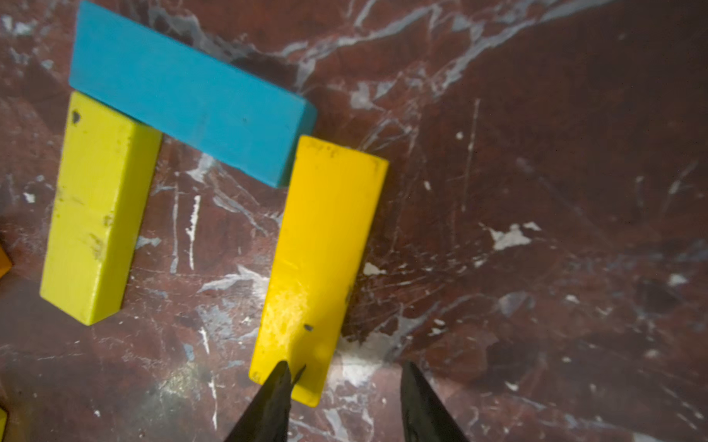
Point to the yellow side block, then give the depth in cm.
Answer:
(322, 263), 9.0 cm

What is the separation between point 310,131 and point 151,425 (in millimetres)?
166

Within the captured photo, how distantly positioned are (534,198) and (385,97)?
0.198 ft

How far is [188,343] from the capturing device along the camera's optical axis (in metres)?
0.121

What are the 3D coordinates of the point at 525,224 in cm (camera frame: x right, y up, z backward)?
(5.9, -0.1, -9.3)

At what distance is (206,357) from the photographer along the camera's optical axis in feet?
0.397

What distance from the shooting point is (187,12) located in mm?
99

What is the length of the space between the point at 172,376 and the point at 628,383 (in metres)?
0.191

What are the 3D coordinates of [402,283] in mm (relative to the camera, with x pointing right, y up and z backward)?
(19, -23, -103)

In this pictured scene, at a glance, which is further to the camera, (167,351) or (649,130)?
(167,351)

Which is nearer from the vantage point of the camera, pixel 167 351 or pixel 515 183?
pixel 515 183

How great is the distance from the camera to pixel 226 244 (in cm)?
11.1

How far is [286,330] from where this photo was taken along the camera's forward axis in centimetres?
9.6

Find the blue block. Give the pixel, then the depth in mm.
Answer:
[190,94], 88 mm

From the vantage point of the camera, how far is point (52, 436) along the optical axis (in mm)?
147

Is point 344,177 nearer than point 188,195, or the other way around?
point 344,177

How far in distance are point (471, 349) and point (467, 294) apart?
0.021m

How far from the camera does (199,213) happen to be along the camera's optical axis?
0.111m

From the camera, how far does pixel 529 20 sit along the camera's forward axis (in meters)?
0.084
